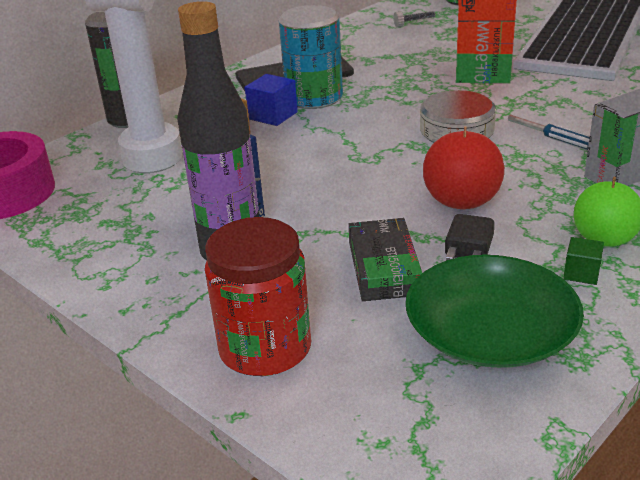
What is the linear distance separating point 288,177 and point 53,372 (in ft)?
1.798

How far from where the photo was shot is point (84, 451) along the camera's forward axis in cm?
130.9

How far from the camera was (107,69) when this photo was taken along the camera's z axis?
37.95 inches

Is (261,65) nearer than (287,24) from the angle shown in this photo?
No

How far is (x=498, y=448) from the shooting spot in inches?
21.95

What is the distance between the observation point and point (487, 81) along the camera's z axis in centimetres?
105.7

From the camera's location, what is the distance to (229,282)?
1.910 ft

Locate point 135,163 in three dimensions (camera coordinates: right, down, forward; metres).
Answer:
(-0.203, -0.084, 0.901)

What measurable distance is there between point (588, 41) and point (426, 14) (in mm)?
255

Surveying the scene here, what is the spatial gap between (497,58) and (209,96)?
49.6cm

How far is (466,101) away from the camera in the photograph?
936mm

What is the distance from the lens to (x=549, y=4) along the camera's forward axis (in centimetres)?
129.7

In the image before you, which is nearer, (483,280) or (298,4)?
(483,280)

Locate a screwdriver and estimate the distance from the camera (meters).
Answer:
[556, 132], 0.910 meters

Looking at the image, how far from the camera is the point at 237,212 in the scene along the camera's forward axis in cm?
72.8

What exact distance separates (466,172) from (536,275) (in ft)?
0.432

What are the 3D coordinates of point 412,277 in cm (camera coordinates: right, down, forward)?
(7.8, 3.2, 68.8)

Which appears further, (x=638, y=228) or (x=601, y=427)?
(x=638, y=228)

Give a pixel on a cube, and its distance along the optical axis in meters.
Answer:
[271, 99], 0.972 meters
